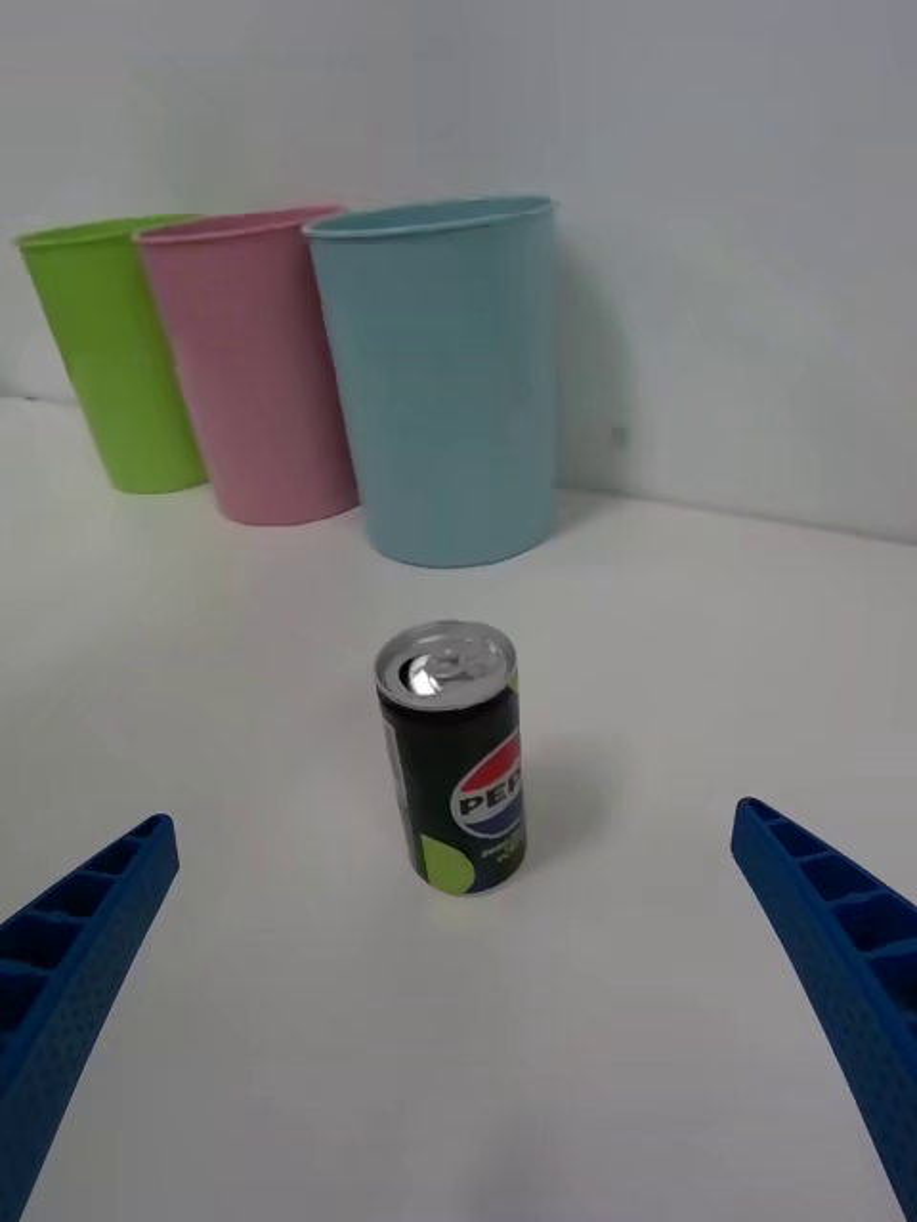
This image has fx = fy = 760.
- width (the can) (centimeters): 5
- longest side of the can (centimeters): 11
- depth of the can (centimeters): 26
